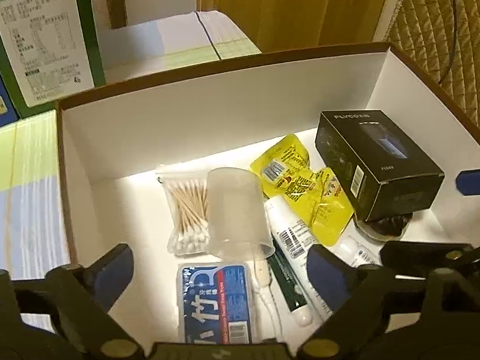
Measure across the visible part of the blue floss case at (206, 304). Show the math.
Real size ≈ 5.2 cm
Opposite edges: (179, 304), (250, 304)
Size in the image = 250 − 179 = 71 px
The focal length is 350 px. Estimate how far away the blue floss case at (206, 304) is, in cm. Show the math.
Distance from the camera = focal length × real size ÷ size in the image = 350 × 5.2 ÷ 71 = 25.6 cm
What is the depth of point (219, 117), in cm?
32.7
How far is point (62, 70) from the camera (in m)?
0.370
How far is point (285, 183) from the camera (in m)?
0.325
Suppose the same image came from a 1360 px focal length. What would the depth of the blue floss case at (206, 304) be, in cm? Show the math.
Distance from the camera = focal length × real size ÷ size in the image = 1360 × 5.2 ÷ 71 = 99.6 cm
